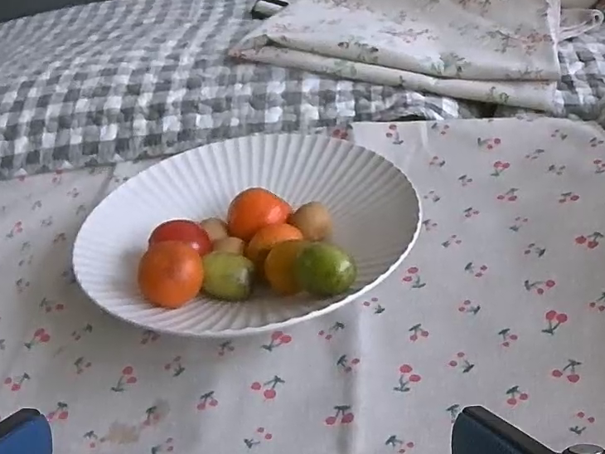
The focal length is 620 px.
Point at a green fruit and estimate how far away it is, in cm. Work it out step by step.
Position in the image: (323, 269)
Opposite edges: (295, 269), (355, 269)
Apparent span = 355 - 295 = 60 px
Physical span: about 3.2 cm
Distance from the camera = focal length * physical span / apparent span = 620 * 3.2 / 60 = 33.1 cm
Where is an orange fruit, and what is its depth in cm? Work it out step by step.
Position in the image: (171, 272)
Opposite edges: (170, 241), (170, 308)
Apparent span = 308 - 241 = 67 px
Physical span: about 3.7 cm
Distance from the camera = focal length * physical span / apparent span = 620 * 3.7 / 67 = 34.2 cm
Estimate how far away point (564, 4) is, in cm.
54.5
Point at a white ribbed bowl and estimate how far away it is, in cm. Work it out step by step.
Position in the image: (374, 205)
Opposite edges: (76, 278), (415, 193)
Apparent span = sqrt((415 - 76)^2 + (278 - 193)^2) = 349 px
Physical span: about 21.2 cm
Distance from the camera = focal length * physical span / apparent span = 620 * 21.2 / 349 = 37.7 cm
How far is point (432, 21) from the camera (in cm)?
59.1
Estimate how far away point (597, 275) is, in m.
0.315
